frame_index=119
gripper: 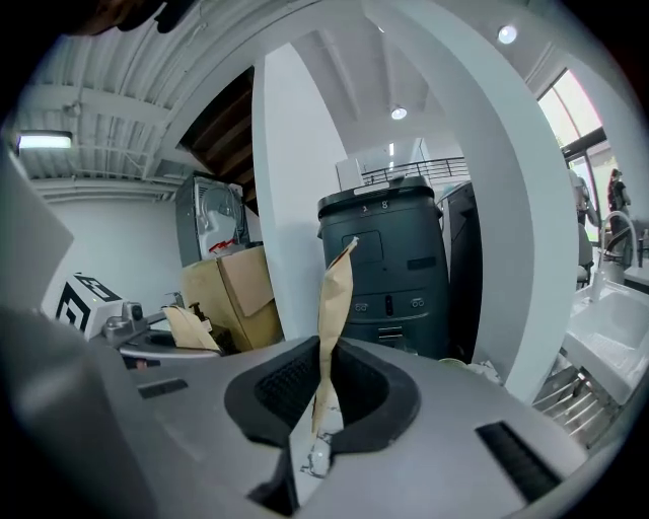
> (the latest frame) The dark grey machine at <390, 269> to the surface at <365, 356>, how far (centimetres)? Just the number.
54.6
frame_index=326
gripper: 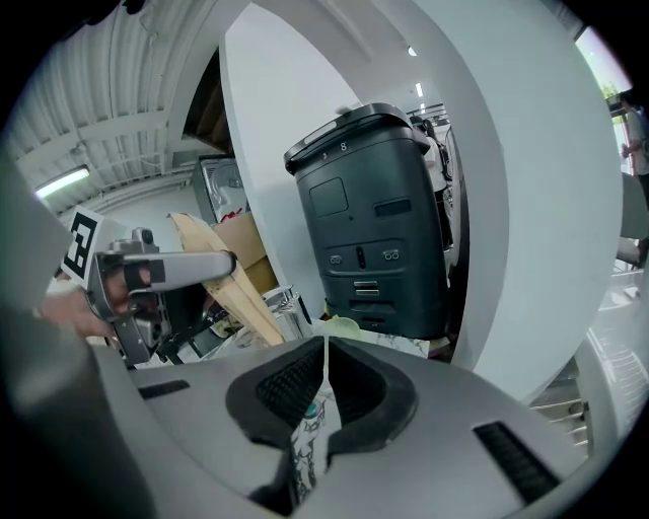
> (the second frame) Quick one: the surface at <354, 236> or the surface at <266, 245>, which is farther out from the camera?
surface at <266, 245>
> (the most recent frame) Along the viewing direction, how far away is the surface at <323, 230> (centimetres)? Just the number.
62.5
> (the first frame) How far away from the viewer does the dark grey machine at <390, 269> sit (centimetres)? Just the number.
56.8
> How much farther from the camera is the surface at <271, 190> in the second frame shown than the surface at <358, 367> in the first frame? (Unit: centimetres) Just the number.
65.9
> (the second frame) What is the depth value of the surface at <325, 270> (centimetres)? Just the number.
71.0
